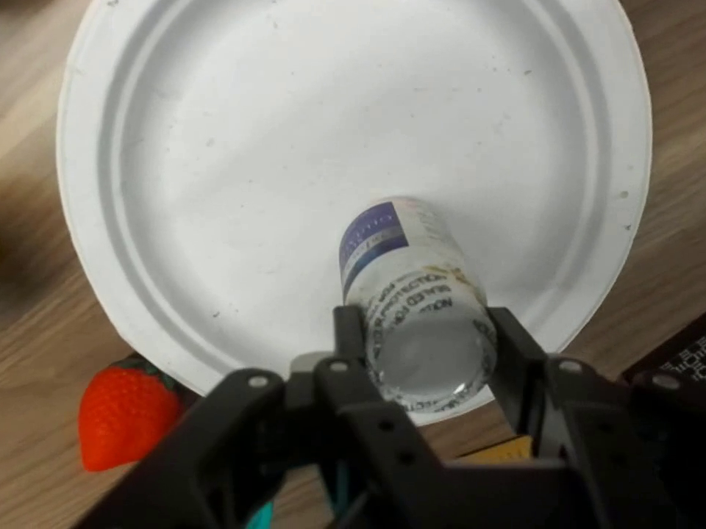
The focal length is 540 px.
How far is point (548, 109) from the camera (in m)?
0.201
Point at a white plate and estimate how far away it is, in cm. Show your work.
Location: (294, 133)
Edges: (61, 197), (646, 197)
Size in the image = 646 - 61 = 585 px
Real size ≈ 21.6 cm
Depth = focal length * real size / size in the image = 540 * 21.6 / 585 = 19.9 cm
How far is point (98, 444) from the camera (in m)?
0.221
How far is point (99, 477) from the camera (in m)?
0.288
